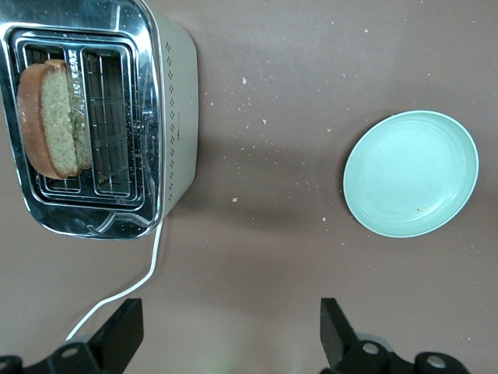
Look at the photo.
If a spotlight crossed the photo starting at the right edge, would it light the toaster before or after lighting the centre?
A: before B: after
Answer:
B
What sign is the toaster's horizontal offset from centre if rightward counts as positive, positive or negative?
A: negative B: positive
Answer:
A
